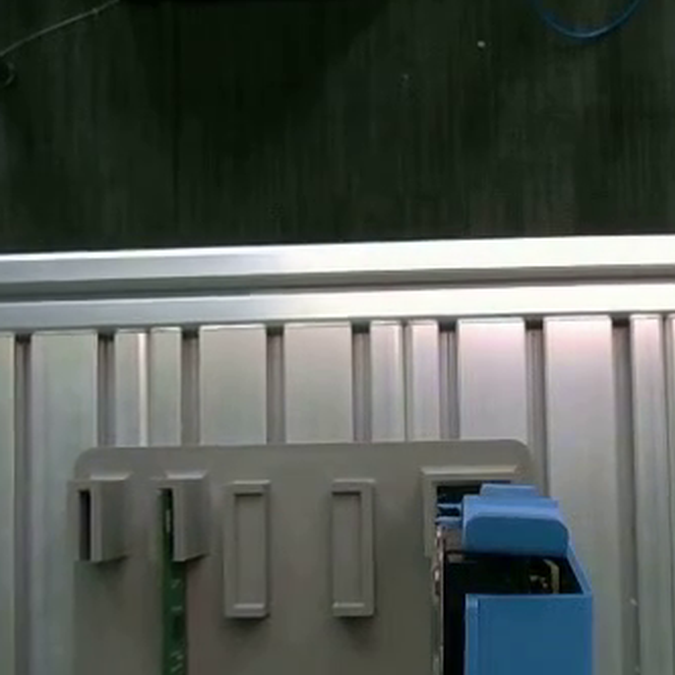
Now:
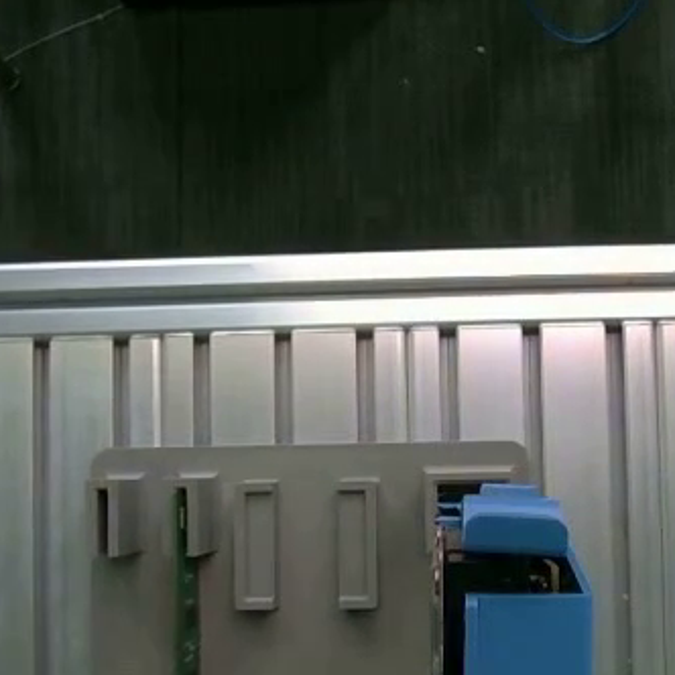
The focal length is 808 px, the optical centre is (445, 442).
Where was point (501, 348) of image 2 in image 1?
[503, 343]
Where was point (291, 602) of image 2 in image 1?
[283, 609]
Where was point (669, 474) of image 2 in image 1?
out of view
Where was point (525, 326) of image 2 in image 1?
[528, 320]
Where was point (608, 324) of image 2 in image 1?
[615, 317]
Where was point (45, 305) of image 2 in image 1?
[27, 298]
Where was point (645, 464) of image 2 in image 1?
[654, 464]
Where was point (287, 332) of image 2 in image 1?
[280, 326]
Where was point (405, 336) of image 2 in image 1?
[403, 330]
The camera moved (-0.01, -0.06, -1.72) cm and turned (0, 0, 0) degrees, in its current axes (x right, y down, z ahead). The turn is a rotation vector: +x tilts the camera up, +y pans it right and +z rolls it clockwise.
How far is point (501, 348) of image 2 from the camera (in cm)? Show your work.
In image 1: (503, 343)
Lens distortion: small
Without the rotation = (503, 343) rotated by (0, 0, 0) degrees = (503, 343)
Disparity in y = 343 − 348 = -5 px, too small to triangulate
Depth ≈ 38.7 cm
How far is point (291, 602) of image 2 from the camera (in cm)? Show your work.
In image 1: (283, 609)
Lens distortion: small
Without the rotation = (283, 609) rotated by (0, 0, 0) degrees = (283, 609)
Disparity in x = 283 − 291 = -8 px, too small to triangulate
Depth ≈ 37.5 cm
